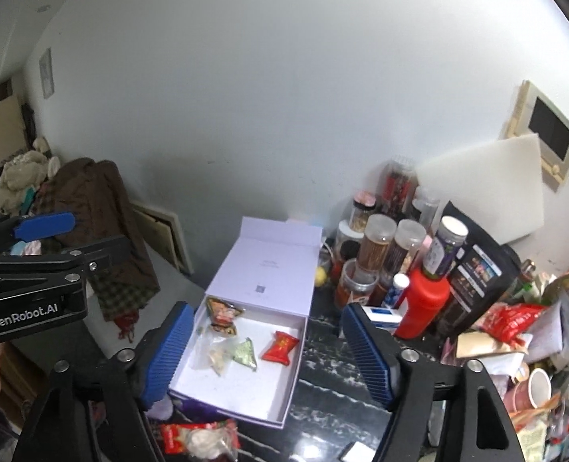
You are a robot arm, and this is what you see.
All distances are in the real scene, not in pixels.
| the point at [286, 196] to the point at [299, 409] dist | 54 centimeters |
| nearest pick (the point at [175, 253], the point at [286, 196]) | the point at [286, 196] |
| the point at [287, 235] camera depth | 66 centimeters |
